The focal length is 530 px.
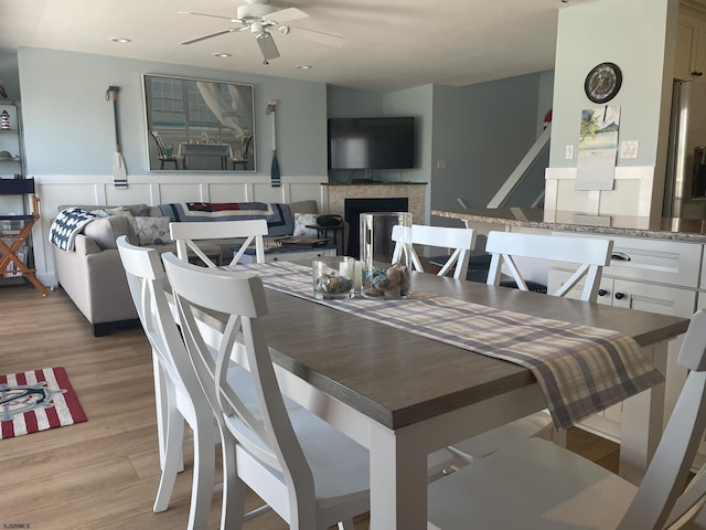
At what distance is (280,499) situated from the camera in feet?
3.66

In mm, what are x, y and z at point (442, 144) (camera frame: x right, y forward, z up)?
(1225, 7262, 1646)

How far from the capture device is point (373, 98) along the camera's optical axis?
787 cm

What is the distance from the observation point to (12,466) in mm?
2061

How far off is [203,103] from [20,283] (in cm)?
280

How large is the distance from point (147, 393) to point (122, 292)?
50.0 inches

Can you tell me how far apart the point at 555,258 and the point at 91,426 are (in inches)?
82.1

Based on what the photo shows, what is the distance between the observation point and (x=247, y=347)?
914 millimetres

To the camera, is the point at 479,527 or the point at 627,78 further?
the point at 627,78

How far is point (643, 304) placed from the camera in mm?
2070

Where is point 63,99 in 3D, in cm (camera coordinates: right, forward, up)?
(-300, 552, 171)

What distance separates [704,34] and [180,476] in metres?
4.62

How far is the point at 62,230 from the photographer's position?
4.34m

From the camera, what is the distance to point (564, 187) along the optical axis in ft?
14.5

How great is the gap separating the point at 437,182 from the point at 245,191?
261 cm

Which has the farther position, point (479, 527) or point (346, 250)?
point (346, 250)

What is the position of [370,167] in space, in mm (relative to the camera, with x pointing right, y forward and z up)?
(237, 7395, 1354)

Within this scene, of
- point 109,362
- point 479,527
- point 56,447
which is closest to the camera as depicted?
point 479,527

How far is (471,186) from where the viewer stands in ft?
25.1

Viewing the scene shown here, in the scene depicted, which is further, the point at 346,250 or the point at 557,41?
the point at 346,250

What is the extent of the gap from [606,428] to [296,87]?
228 inches

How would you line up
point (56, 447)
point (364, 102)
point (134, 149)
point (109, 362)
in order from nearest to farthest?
point (56, 447) → point (109, 362) → point (134, 149) → point (364, 102)

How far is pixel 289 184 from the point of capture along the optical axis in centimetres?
695
